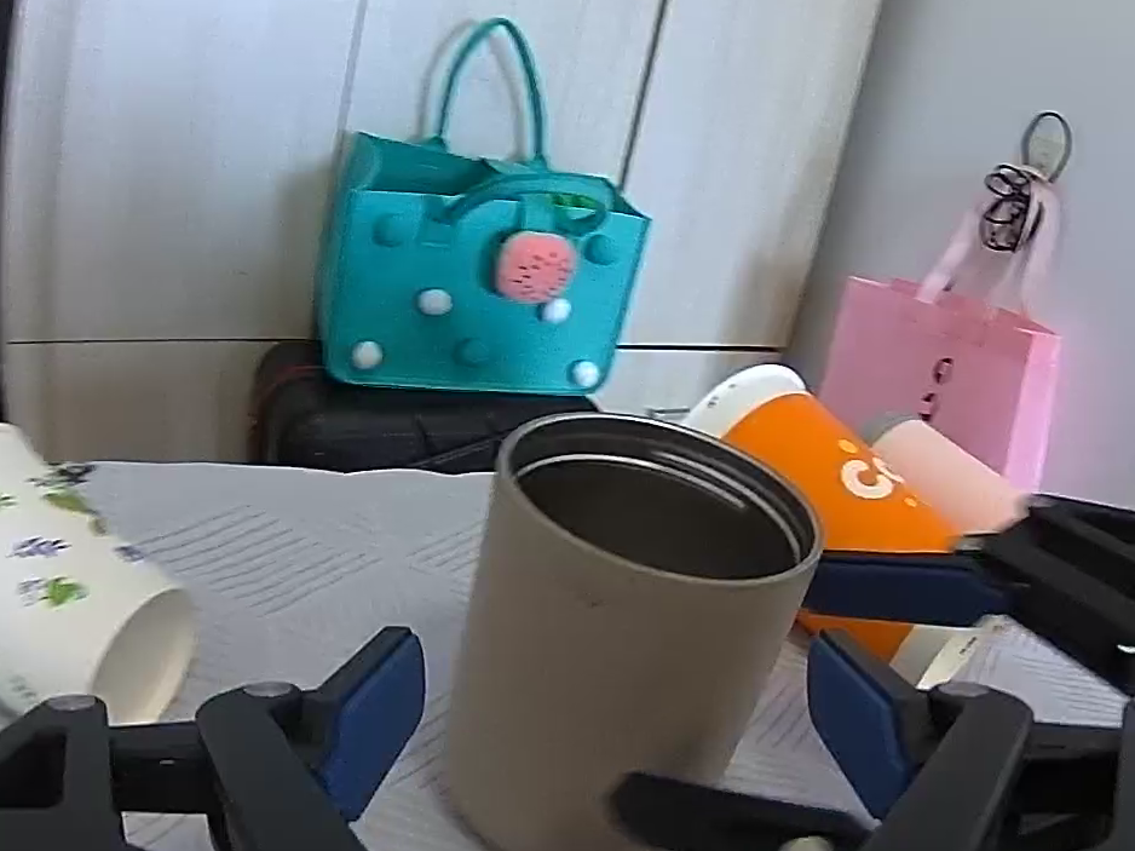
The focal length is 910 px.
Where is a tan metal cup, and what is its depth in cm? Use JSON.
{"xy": [615, 642], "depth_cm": 17.8}
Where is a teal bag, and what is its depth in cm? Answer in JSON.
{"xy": [473, 268], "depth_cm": 79.5}
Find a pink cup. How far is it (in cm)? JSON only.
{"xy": [945, 475], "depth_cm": 39.5}
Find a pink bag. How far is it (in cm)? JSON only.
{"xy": [945, 363], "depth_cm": 97.9}
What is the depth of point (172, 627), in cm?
21.8
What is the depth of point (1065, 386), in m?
0.906
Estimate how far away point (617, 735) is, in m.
0.188
